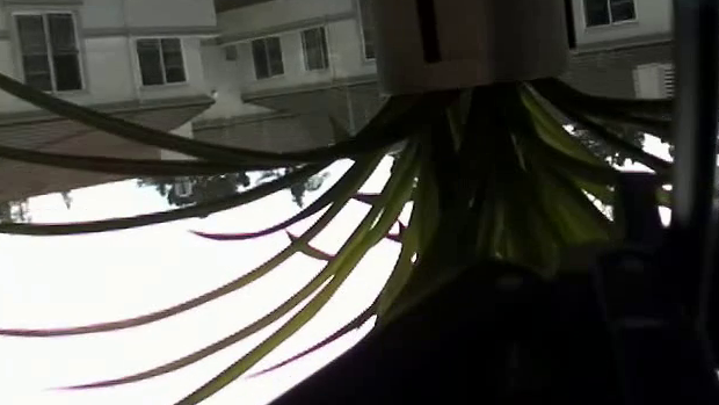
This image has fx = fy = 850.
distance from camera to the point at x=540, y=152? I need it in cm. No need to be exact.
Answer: Approximately 39 cm.
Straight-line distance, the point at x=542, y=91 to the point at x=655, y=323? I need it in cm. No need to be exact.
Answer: approx 31 cm
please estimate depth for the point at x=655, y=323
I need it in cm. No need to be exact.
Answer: Maybe 10 cm.
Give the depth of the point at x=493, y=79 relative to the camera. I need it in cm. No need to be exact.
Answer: The depth is 38 cm.
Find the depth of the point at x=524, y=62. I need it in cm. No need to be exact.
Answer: That's 39 cm.
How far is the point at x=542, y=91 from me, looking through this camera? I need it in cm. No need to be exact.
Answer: 40 cm or so.
